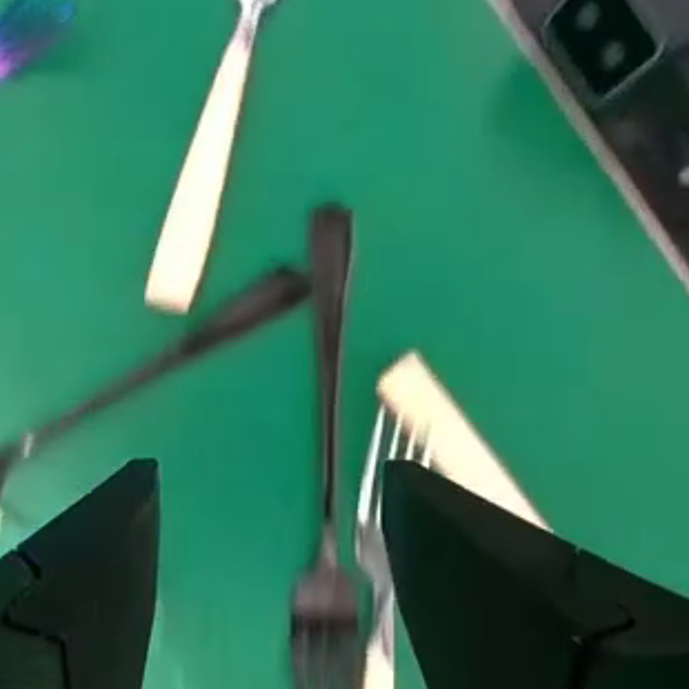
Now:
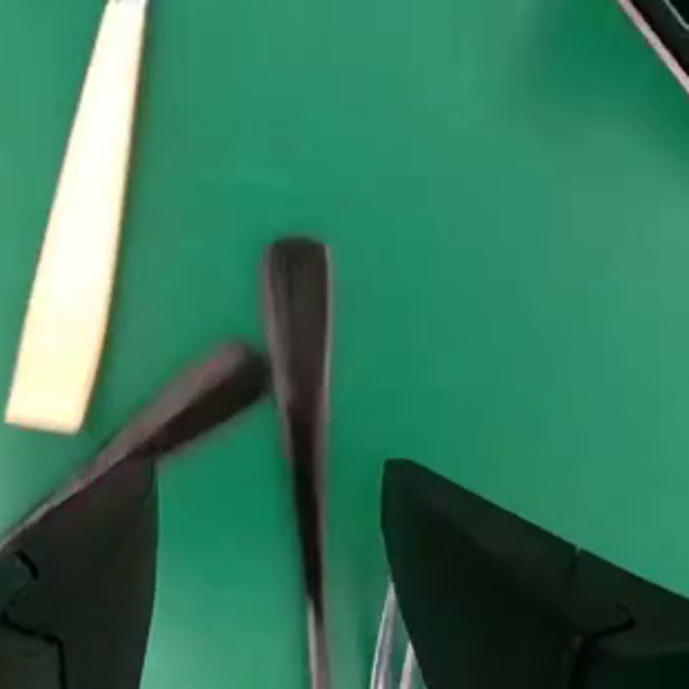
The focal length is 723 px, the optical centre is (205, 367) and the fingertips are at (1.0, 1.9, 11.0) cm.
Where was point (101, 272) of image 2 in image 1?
[211, 212]
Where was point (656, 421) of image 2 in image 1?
[561, 343]
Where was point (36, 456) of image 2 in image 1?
[157, 329]
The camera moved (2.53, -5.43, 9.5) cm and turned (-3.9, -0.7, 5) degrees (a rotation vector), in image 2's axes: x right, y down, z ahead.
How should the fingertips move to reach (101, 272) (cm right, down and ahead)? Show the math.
Same point in image 1: (211, 212)
Lens distortion: small
With the camera's turn undone = (211, 212) rotated by (3.9, 0.7, -5) degrees = (204, 159)
Disparity in y = 159 - 272 = -113 px
Pixels from centre = 159 - 367 = -208 px
Depth = (focal length * move down - pixels from centre * move ahead) / disparity = (723 * (-5.43) - (-208) * 9.5) / (-113) = (-3925.89 - (-1976)) / (-113) = -1949.89 / (-113) = 17.3 cm
Right of the camera = (x - centre x) * depth / focal length = (101 - 205) * 17.3 / 723 = -2.5 cm
Down from the camera = (y - centre y) * depth / focal length = (272 - 367) * 17.3 / 723 = -2.3 cm
Offset = (right, down, depth) - fingertips = (-2.5, -2.3, 17.3) - (1.0, 1.9, 11.0) = (-3.5, -4.2, 6.3) cm
Between the fingers? no
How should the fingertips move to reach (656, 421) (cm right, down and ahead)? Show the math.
Same point in image 1: (561, 343)
Lens distortion: small
With the camera's turn undone = (561, 343) rotated by (3.9, 0.7, -5) degrees = (569, 262)
Disparity in y = 262 - 421 = -159 px
Pixels from centre = 262 - 367 = -105 px
Depth = (focal length * move down - pixels from centre * move ahead) / disparity = (723 * (-5.43) - (-105) * 9.5) / (-159) = (-3925.89 - (-997.5)) / (-159) = -2928.39 / (-159) = 18.4 cm
Right of the camera = (x - centre x) * depth / focal length = (656 - 205) * 18.4 / 723 = 11.5 cm
Down from the camera = (y - centre y) * depth / focal length = (421 - 367) * 18.4 / 723 = 1.4 cm
Offset = (right, down, depth) - fingertips = (11.5, 1.4, 18.4) - (1.0, 1.9, 11.0) = (10.5, -0.5, 7.4) cm
Between the fingers? no
